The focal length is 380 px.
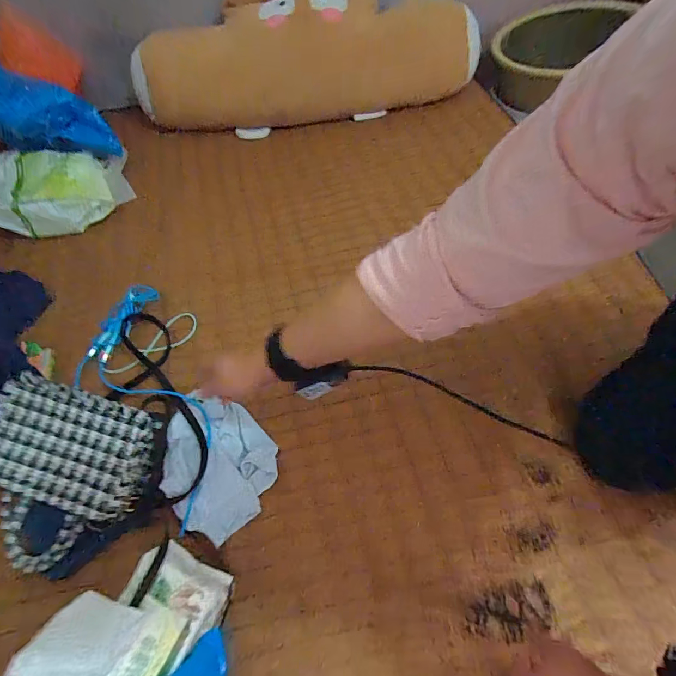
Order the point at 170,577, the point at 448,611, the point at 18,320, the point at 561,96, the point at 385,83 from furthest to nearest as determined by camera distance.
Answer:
the point at 385,83 → the point at 18,320 → the point at 448,611 → the point at 170,577 → the point at 561,96

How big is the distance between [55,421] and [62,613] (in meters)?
0.26

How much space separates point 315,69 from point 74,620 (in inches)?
60.74

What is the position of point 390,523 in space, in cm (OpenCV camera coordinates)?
(7.5, 27.7, 58.8)

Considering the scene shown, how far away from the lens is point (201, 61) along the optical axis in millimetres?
1177

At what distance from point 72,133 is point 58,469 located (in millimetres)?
832

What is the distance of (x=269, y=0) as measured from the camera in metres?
0.99

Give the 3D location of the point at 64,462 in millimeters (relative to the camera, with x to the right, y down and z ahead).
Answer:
(-411, 185, 548)

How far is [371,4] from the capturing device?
111.7cm

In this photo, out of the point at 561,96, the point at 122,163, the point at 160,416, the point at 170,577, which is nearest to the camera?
the point at 561,96

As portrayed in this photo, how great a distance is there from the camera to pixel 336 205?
3.102ft

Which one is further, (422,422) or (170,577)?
(422,422)

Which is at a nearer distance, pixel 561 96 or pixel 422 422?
pixel 561 96

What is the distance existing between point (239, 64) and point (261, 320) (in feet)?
3.20

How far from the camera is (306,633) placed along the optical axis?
0.52m

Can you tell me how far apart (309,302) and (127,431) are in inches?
16.49

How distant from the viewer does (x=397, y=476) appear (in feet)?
2.04

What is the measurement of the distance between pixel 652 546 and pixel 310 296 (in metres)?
0.67

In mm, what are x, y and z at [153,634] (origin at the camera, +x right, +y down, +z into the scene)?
(-209, 332, 425)

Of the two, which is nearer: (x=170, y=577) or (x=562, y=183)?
(x=562, y=183)

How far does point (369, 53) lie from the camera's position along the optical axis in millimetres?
1293

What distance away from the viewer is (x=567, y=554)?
56.7 cm

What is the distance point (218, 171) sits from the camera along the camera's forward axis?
0.98m
